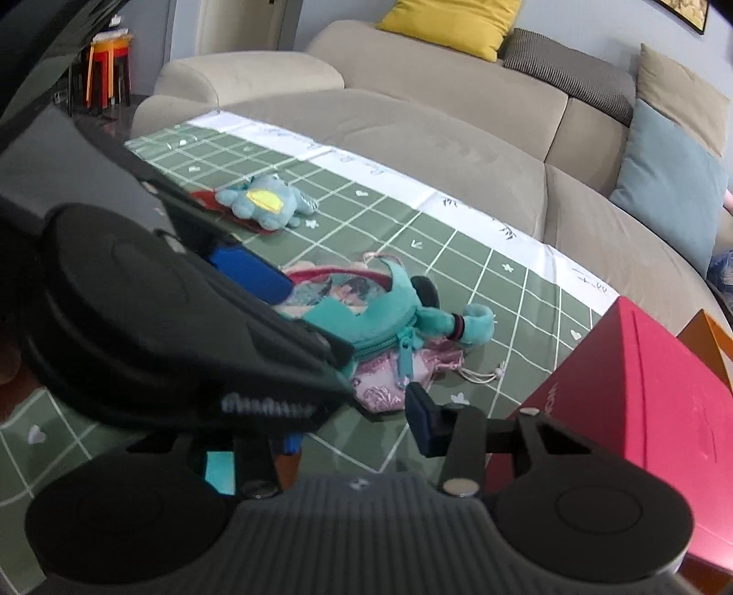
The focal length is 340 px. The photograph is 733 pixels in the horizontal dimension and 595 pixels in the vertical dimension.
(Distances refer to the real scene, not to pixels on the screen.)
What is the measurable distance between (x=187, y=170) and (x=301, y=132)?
236 millimetres

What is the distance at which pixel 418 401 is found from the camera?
0.11 m

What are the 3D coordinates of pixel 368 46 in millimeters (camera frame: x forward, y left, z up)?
(942, -24, 914)

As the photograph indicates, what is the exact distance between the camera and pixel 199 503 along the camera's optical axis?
4.9 cm

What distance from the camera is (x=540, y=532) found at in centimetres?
4.0

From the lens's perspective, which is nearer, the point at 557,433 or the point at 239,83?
the point at 557,433

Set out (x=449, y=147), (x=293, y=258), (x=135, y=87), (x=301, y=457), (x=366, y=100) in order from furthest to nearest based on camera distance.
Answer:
(x=135, y=87)
(x=366, y=100)
(x=449, y=147)
(x=293, y=258)
(x=301, y=457)

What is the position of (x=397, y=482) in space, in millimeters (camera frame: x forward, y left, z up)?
(56, -7, -31)

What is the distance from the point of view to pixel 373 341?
0.17 metres

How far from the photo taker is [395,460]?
17.1cm

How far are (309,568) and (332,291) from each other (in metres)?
0.17

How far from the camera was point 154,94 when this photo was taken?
67.1cm

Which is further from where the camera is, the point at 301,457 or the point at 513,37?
the point at 513,37

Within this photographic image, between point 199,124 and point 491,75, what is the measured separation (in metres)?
0.88

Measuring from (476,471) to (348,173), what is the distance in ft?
1.34

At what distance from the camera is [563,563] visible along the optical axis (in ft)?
0.11

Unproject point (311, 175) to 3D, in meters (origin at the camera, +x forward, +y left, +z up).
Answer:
(0.388, 0.060, 0.160)

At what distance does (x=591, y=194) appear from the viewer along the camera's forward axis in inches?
26.36

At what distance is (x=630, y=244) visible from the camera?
51.4 cm

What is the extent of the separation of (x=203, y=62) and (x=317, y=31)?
0.81 m

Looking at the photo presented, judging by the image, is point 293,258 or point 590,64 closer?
point 293,258

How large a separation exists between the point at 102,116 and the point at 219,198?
246.4 centimetres

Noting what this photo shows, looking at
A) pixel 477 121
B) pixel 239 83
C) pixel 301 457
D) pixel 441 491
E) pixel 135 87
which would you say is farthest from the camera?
pixel 135 87
